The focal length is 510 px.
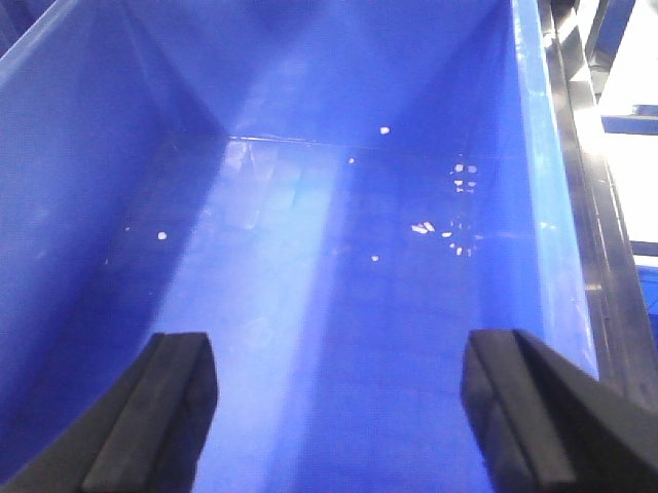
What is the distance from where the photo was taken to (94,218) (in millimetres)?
422

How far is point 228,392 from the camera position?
363 millimetres

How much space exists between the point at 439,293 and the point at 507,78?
0.17 m

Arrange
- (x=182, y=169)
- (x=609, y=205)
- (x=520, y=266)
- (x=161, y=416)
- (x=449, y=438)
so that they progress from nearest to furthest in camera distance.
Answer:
(x=161, y=416) < (x=520, y=266) < (x=449, y=438) < (x=609, y=205) < (x=182, y=169)

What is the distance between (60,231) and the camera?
1.251 feet

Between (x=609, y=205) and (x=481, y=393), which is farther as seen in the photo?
(x=609, y=205)

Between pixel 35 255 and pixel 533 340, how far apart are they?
0.35 metres

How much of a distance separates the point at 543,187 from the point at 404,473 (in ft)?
0.66

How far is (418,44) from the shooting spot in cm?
41.7

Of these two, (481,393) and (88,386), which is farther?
(88,386)

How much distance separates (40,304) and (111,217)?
0.10 m

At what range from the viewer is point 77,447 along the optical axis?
0.08 m

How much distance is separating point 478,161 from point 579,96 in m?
0.21

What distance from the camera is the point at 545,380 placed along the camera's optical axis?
9.2cm

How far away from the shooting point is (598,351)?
13.99 inches

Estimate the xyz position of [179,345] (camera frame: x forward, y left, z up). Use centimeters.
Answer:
(10.4, 3.0, -2.4)

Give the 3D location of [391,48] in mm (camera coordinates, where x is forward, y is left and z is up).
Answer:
(423, -51, 149)

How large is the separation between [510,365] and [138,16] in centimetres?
44.2

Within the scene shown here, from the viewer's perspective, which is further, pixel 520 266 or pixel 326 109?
pixel 326 109

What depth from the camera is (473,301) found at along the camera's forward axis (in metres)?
0.40

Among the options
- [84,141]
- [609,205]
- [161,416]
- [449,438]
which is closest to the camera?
[161,416]

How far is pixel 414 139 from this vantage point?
19.39 inches

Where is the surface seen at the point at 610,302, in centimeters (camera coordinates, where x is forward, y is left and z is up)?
(38.9, -21.3, -5.6)
